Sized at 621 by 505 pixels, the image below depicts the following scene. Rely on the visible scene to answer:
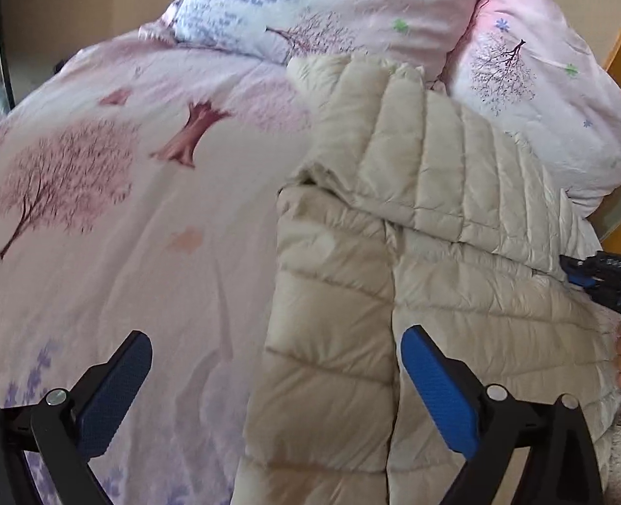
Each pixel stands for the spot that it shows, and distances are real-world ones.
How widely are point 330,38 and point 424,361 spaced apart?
378mm

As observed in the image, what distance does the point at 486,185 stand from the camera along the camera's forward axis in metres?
0.232

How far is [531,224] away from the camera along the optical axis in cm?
24.2

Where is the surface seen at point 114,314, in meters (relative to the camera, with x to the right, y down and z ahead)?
(-0.099, 0.033, 0.129)

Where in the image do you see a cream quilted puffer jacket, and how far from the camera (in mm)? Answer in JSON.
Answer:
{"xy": [426, 239], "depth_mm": 209}

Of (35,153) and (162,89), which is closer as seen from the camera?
(35,153)

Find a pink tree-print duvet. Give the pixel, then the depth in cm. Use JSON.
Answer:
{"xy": [107, 219], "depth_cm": 15.5}

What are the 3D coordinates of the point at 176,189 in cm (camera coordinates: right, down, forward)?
(-9.0, -4.3, 18.7)

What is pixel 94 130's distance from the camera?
0.191 m

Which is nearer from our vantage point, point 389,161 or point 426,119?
point 389,161

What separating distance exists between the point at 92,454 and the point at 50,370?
0.279ft

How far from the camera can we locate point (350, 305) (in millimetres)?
150

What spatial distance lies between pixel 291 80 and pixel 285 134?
0.125 meters

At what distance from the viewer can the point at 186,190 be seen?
19.0cm

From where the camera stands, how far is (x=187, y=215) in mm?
179

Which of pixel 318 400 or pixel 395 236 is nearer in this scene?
pixel 318 400

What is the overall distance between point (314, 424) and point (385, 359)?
51 millimetres

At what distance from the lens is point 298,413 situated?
110 mm

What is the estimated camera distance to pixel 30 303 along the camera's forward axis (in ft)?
0.358
